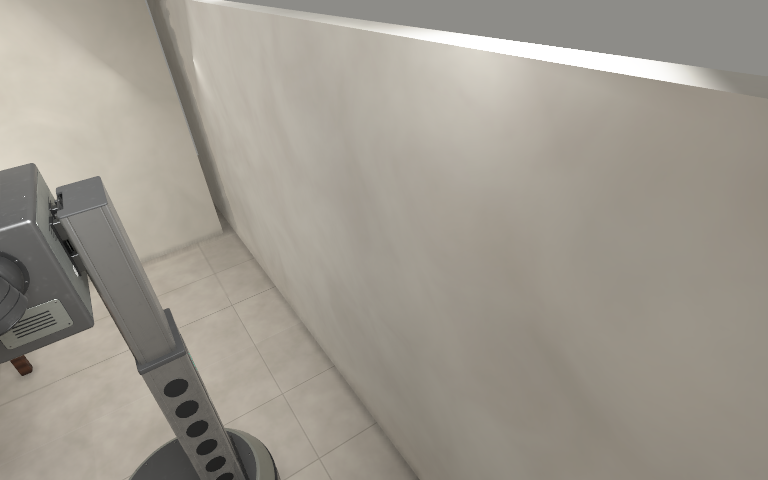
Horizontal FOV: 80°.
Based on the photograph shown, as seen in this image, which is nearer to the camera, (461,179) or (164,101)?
(461,179)

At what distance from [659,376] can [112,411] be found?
2.363 m

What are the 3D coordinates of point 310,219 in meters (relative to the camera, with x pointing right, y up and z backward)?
(-0.277, 0.077, -1.733)

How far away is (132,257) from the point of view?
1043 millimetres

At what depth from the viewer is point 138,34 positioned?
8.758 ft

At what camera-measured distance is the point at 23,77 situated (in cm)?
247.3

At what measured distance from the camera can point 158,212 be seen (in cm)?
315.8

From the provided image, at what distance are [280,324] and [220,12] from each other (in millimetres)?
1579

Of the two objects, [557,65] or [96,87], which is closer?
[557,65]

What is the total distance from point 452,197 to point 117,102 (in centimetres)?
265.2

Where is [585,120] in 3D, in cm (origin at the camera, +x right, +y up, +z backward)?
(25.5, 15.1, -58.0)

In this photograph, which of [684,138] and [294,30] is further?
[294,30]

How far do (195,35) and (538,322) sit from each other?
7.109ft

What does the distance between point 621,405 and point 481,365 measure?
358mm

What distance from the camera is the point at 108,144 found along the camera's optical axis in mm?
2823

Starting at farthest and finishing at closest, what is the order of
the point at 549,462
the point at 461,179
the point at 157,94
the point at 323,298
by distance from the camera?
the point at 157,94
the point at 323,298
the point at 549,462
the point at 461,179

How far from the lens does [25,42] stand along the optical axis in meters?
2.418

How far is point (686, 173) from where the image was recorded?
499 millimetres

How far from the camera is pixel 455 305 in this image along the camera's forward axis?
1035mm

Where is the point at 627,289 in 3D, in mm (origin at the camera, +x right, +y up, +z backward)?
(329, -67, -621)

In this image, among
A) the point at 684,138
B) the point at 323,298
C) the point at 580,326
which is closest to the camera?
the point at 684,138

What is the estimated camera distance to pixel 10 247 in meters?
0.829

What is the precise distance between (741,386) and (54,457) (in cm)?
248.9
